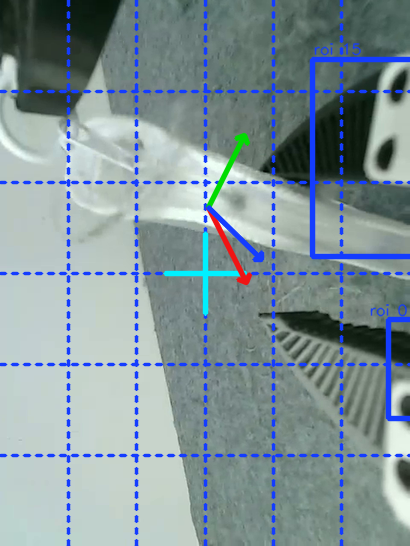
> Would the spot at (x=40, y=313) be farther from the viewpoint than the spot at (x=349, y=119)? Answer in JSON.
{"result": true}
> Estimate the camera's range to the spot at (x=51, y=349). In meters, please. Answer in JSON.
{"result_m": 0.441}
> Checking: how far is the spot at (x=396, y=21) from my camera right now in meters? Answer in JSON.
{"result_m": 0.248}
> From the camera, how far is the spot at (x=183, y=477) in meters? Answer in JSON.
{"result_m": 0.492}
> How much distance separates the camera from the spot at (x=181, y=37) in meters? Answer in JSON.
{"result_m": 0.401}
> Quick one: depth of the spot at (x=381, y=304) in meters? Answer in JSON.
{"result_m": 0.263}
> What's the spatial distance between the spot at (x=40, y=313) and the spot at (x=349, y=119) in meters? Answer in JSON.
{"result_m": 0.427}
